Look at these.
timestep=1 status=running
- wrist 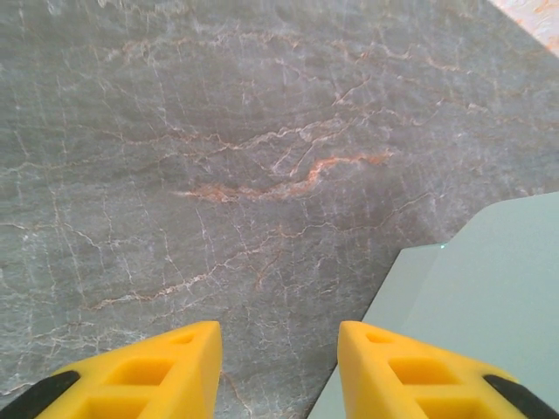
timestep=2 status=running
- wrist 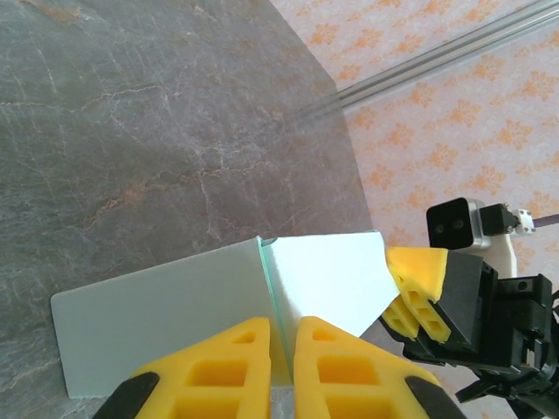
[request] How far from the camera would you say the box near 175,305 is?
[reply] about 11.0 cm
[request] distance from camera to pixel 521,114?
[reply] about 61.6 cm
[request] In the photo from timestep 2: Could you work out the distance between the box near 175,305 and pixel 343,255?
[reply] about 7.0 cm
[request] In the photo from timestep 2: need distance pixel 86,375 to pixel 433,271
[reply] about 17.9 cm
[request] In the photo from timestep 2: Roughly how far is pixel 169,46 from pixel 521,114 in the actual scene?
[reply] about 63.8 cm
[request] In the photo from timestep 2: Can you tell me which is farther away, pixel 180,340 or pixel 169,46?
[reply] pixel 169,46
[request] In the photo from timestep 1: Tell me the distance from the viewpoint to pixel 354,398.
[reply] about 7.9 cm
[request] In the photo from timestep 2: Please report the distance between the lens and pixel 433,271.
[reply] about 19.9 cm
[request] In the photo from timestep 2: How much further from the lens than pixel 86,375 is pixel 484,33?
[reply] about 51.8 cm
